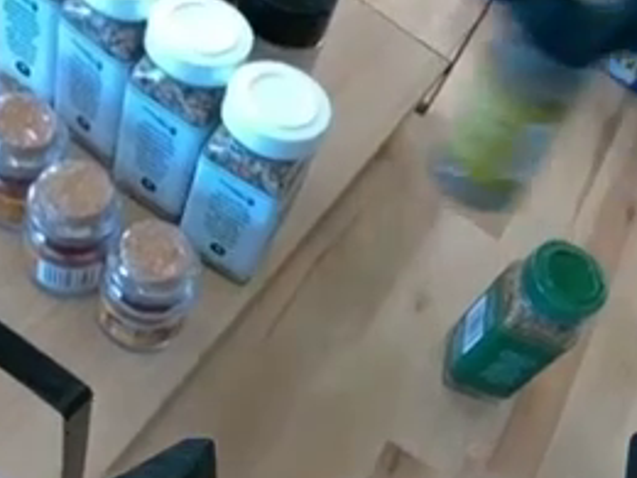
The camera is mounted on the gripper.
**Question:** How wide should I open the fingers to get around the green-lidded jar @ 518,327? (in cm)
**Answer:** Maybe 5 centimeters.

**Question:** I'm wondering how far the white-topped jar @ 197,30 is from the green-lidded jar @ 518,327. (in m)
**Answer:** 0.21 meters or so.

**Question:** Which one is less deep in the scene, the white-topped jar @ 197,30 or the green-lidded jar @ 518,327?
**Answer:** Looks like the white-topped jar.

